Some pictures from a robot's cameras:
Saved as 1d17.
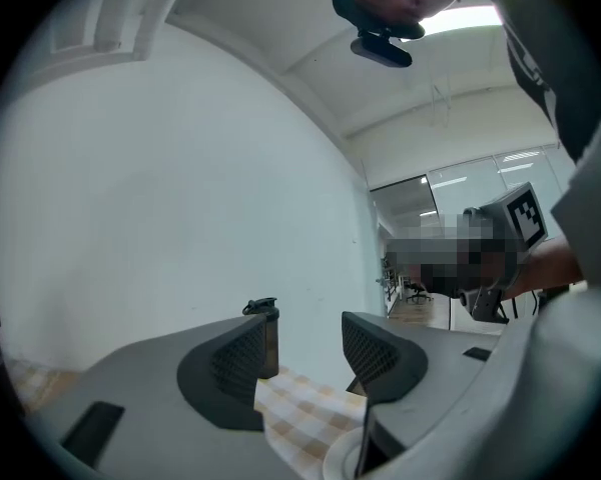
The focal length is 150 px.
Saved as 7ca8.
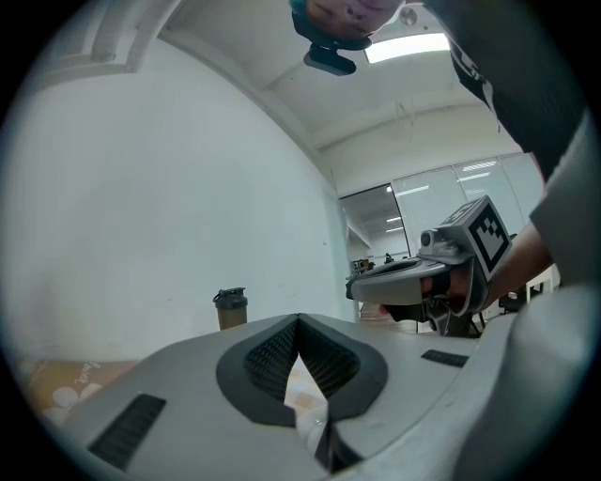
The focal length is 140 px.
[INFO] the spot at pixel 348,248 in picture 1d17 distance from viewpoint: 51.6 in
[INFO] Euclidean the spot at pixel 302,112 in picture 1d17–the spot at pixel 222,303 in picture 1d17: 61.4 in
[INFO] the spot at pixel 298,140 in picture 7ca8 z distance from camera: 80.6 in
